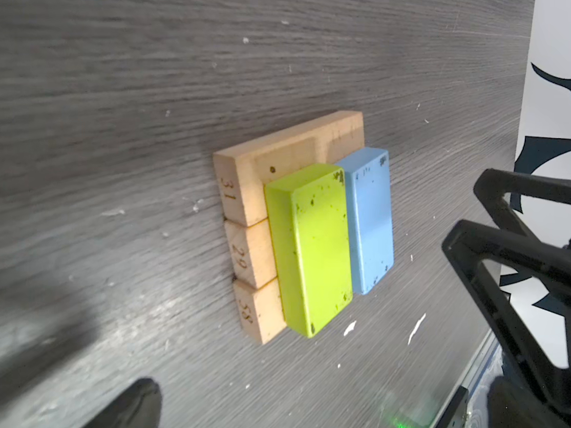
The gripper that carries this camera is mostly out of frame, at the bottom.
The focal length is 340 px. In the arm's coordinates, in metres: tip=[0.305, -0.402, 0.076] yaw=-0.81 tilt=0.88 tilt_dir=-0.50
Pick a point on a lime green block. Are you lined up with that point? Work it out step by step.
Lime green block: at (305, 197)
Where the gripper would land if it went straight down: (198, 319)
Gap right in the image ≈ 0.027 m
Gap up in the image ≈ 0.045 m
Image right, in the arm's axes = (cos(yaw), sin(yaw)) = (cos(-0.81), sin(-0.81)) = (0.689, -0.724)
Image up, in the arm's axes = (-sin(yaw), cos(yaw)) = (0.724, 0.689)
Move = gap right × image right + gap up × image up = 0.027 × (0.689, -0.724) + 0.045 × (0.724, 0.689) = (0.051, 0.011) m
New position = tip + move = (0.305, -0.402) + (0.051, 0.011) = (0.356, -0.391) m
Length of the move = √(0.051² + 0.011²) = 0.052 m
Lined up (within 0.02 m)? 0.052 ≥ 0.02, so no
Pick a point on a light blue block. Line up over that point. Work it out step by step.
Light blue block: at (366, 163)
Where the gripper would land if it went straight down: (198, 319)
Gap right in the image ≈ 0.067 m
Gap up in the image ≈ 0.053 m
Image right, in the arm's axes = (cos(yaw), sin(yaw)) = (cos(-0.81), sin(-0.81)) = (0.689, -0.724)
Image up, in the arm's axes = (-sin(yaw), cos(yaw)) = (0.724, 0.689)
Move = gap right × image right + gap up × image up = 0.067 × (0.689, -0.724) + 0.053 × (0.724, 0.689) = (0.085, -0.012) m
New position = tip + move = (0.305, -0.402) + (0.085, -0.012) = (0.390, -0.414) m
Length of the move = √(0.085² + (-0.012)²) = 0.086 m
Lined up before moving (within 0.02 m)? 0.086 ≥ 0.02, so no
